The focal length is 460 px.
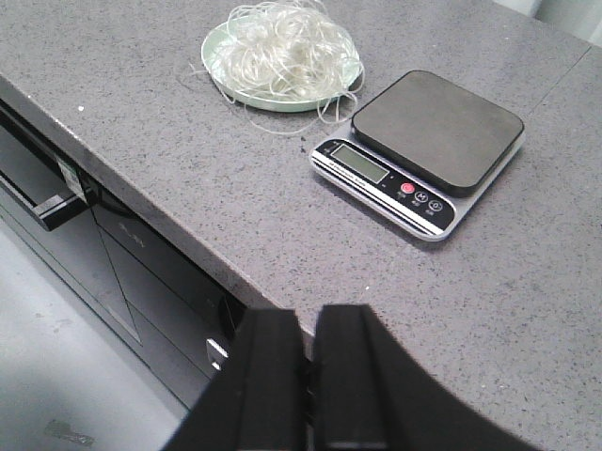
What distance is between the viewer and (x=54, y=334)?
48.18 inches

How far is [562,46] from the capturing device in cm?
66.3

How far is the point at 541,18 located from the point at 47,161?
0.770 meters

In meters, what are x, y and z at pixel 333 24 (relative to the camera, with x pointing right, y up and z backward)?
(0.040, 0.213, -0.522)

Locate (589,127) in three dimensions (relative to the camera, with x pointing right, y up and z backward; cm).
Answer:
(33.9, 10.2, -54.5)

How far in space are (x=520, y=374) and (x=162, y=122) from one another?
39.2 centimetres

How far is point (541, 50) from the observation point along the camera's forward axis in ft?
2.129

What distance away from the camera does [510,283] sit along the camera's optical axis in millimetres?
391

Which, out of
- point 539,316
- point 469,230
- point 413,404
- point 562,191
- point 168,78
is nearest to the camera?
point 413,404

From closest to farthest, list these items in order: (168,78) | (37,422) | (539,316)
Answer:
1. (539,316)
2. (168,78)
3. (37,422)

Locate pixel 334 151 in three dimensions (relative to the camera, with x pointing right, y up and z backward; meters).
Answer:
(0.035, 0.060, -0.441)

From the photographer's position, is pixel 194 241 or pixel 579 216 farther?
pixel 579 216

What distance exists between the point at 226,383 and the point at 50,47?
57.8 cm

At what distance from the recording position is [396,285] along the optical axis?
37.8 cm

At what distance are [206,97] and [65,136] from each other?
148 mm

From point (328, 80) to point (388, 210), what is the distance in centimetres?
17.6

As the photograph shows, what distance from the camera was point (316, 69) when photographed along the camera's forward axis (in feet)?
1.600

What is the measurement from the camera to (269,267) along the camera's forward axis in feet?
1.236

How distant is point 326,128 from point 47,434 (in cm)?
102.9

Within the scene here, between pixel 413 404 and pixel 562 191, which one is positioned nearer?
pixel 413 404

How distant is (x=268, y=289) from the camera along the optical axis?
0.364 meters

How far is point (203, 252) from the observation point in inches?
15.48

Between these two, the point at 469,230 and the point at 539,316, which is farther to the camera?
the point at 469,230
